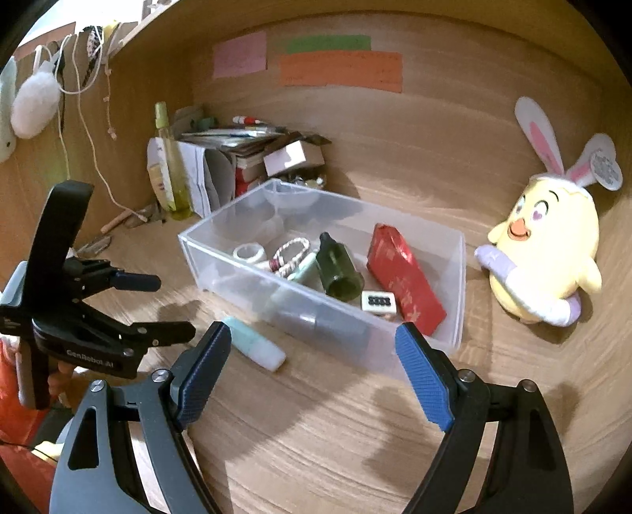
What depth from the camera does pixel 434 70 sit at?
225mm

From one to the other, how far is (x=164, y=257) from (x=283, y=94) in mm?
338

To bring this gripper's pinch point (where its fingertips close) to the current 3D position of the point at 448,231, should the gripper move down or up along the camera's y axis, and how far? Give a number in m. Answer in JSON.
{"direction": "up", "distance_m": 0.072}

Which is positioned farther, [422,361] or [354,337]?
[354,337]

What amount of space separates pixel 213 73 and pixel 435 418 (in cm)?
61.8

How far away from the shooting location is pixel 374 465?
0.130 m

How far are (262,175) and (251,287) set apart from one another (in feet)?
0.825

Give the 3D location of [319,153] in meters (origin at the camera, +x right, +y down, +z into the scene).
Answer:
(0.014, -0.184, 0.384)

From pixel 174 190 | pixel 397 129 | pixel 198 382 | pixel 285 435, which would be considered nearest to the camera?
pixel 198 382

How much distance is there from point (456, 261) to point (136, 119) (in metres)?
0.604

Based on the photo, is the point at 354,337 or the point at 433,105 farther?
the point at 433,105

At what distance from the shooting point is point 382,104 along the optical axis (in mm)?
296

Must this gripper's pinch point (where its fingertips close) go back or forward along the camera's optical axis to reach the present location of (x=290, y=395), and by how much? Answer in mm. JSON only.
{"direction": "forward", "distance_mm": 50}

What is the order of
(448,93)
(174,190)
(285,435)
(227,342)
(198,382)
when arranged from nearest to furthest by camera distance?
1. (198,382)
2. (227,342)
3. (285,435)
4. (448,93)
5. (174,190)

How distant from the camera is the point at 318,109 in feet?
1.141

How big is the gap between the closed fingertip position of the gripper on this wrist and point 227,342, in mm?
48

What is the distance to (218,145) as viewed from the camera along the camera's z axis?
1.022 feet

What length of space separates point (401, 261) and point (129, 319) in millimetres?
317

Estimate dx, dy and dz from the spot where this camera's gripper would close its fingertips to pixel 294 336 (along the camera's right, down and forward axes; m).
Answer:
(-0.018, 0.034, 0.096)

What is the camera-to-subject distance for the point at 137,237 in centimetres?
36.2

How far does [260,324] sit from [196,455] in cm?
14.4

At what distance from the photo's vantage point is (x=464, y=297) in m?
0.162

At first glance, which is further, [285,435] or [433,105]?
[433,105]

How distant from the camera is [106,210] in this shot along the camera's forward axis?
366mm

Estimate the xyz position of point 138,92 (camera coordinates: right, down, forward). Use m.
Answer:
(-0.358, -0.350, 0.312)

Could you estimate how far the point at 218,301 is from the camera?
25.8 cm

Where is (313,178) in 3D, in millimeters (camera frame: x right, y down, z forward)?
(3, -137, 382)
